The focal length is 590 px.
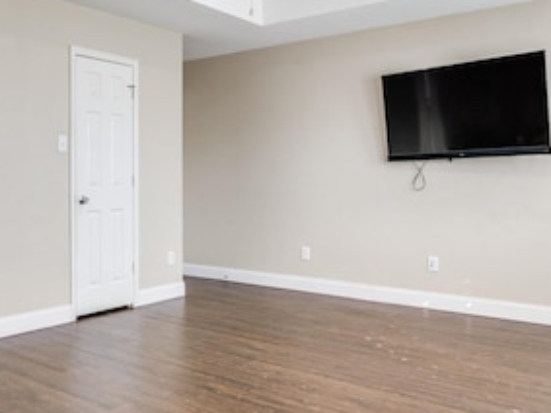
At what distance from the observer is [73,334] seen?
13.8 ft

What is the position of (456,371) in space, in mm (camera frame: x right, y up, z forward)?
(1026, -961, 3771)

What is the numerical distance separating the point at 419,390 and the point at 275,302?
2.31 meters

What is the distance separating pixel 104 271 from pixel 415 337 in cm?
247

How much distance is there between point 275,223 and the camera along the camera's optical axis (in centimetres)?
633

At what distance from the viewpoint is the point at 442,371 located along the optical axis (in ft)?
12.3

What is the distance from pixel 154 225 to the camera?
5.41 meters

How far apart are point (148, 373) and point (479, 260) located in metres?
3.09

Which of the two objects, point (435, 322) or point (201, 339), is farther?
point (435, 322)

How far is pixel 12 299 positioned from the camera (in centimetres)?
409

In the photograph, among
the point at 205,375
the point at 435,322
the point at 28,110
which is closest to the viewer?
the point at 205,375

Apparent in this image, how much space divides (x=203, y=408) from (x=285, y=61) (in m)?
4.11

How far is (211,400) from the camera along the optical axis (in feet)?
10.1

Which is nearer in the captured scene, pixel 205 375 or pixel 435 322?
pixel 205 375

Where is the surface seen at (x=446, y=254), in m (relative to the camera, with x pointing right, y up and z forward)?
(1.42, -0.40, 5.44)

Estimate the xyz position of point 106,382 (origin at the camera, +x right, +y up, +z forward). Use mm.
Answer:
(-951, -982, 3234)

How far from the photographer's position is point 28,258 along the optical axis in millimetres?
4190

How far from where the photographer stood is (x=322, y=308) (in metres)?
5.37

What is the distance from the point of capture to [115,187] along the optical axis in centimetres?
496

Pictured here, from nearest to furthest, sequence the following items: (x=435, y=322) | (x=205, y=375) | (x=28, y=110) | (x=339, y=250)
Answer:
(x=205, y=375) → (x=28, y=110) → (x=435, y=322) → (x=339, y=250)

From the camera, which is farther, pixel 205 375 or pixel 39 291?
pixel 39 291

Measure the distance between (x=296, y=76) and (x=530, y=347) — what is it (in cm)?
322

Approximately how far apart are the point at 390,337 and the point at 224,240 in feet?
8.89
